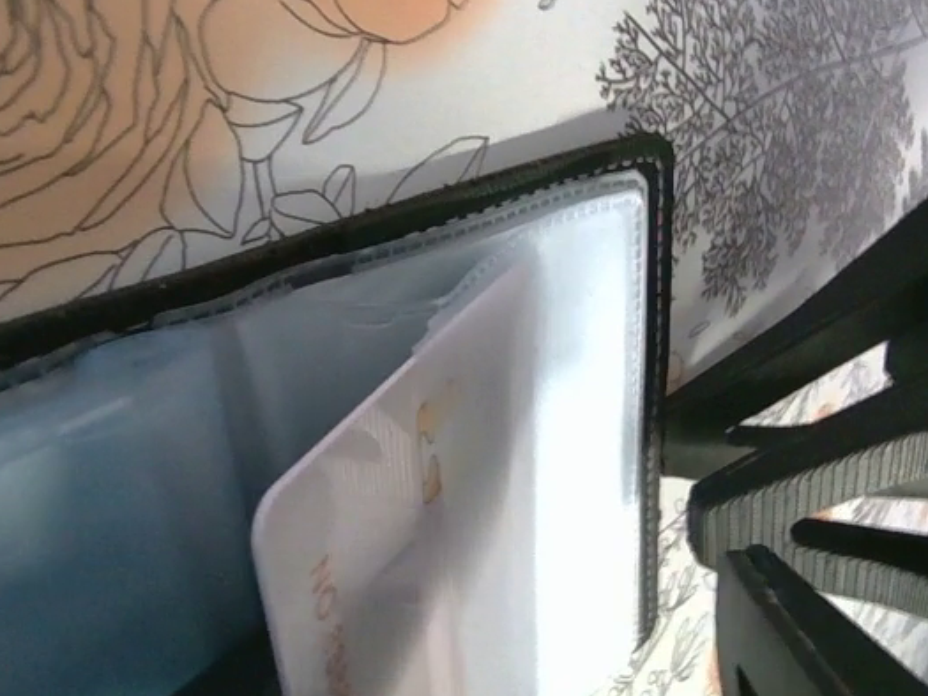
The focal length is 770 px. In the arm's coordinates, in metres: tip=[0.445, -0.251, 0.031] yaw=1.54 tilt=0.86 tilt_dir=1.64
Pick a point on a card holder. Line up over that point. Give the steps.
Card holder: pixel (39, 461)
Going straight down, the gripper lands at: (492, 545)
Gap right in the picture ≈ -0.045 m
Gap up in the picture ≈ 0.033 m
Picture right, in the arm's axes = (cos(yaw), sin(yaw)) = (cos(1.54), sin(1.54)) = (0.031, 1.000)
Picture up, in the arm's axes = (-sin(yaw), cos(yaw)) = (-1.000, 0.031)
Move = gap right × picture right + gap up × picture up = -0.045 × (0.031, 1.000) + 0.033 × (-1.000, 0.031) = (-0.034, -0.044) m
New position = tip + move = (0.445, -0.251) + (-0.034, -0.044) = (0.411, -0.295) m
Length of the move = √((-0.034)² + (-0.044)²) = 0.056 m
Lined up to begin with (within 0.02 m)? 0.056 ≥ 0.02, so no
